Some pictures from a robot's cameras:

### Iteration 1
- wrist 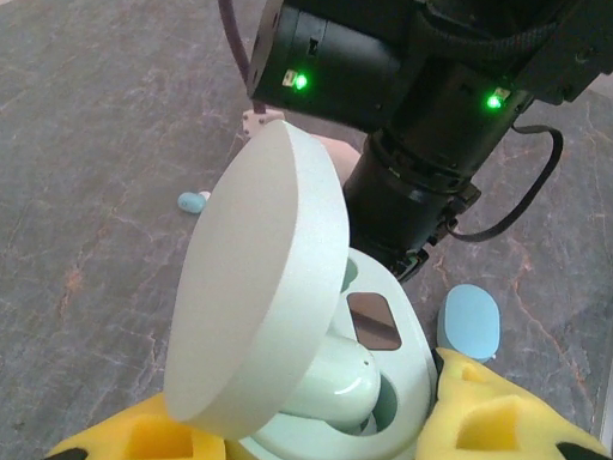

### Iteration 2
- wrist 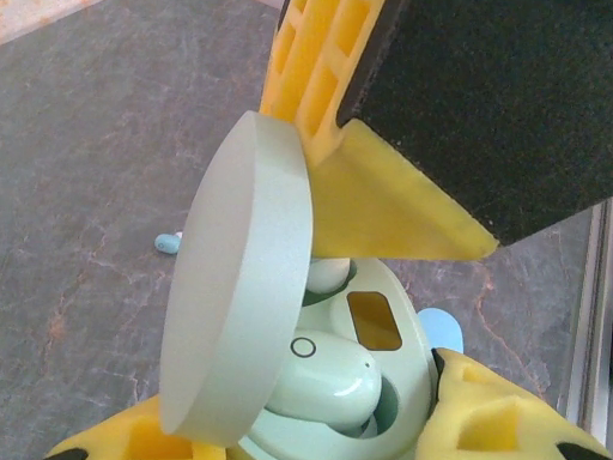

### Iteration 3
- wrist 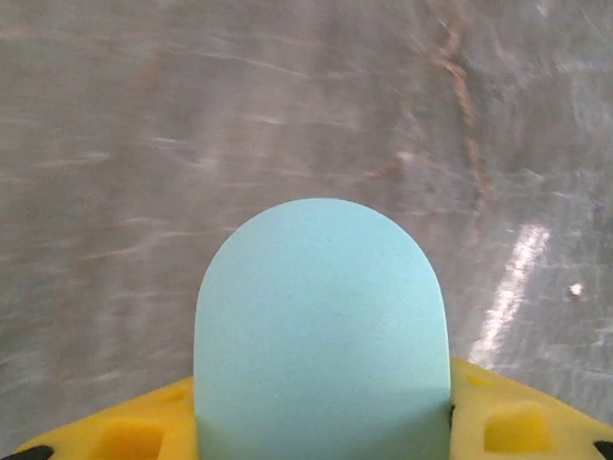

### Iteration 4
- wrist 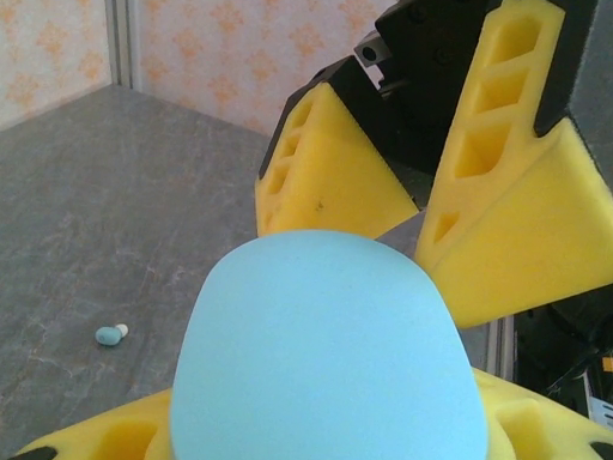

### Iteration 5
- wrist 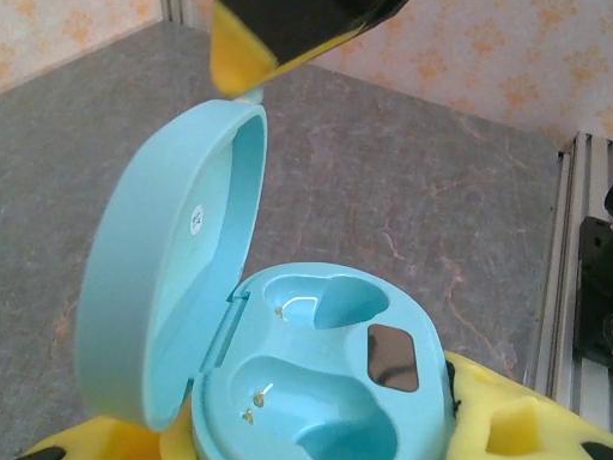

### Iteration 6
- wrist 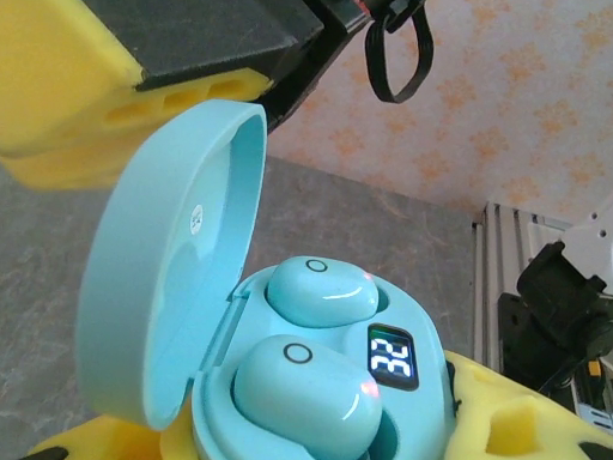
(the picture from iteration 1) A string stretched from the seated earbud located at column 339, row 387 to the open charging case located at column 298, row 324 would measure 2.3 cm.
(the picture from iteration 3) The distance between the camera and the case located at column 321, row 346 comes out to 7.2 cm.
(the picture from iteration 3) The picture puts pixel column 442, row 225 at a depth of 13.9 cm.
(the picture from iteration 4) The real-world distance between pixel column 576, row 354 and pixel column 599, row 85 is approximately 45.6 cm.
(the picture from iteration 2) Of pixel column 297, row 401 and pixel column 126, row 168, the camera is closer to pixel column 297, row 401.
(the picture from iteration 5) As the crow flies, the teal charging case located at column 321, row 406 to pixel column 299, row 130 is 57.4 cm.
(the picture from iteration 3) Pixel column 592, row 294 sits 13.9 cm from the camera.
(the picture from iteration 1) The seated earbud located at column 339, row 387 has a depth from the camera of 7.1 cm.
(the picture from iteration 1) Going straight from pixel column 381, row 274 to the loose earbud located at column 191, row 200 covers 29.8 cm.
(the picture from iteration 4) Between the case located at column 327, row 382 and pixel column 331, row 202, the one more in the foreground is the case located at column 327, row 382.
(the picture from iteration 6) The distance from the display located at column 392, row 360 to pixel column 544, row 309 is 40.1 cm.
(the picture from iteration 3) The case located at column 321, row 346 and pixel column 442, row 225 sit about 7.9 cm from each other.
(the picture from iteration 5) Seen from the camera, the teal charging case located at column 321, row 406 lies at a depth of 7.4 cm.
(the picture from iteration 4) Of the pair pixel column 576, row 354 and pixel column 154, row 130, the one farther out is pixel column 154, row 130.
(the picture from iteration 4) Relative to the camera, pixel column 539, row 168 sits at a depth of 7.3 cm.
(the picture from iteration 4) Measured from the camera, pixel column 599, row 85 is 7.4 cm away.
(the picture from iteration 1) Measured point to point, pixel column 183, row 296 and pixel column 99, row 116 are 41.3 cm apart.
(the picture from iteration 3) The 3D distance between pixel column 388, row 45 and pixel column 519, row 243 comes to 7.3 cm.
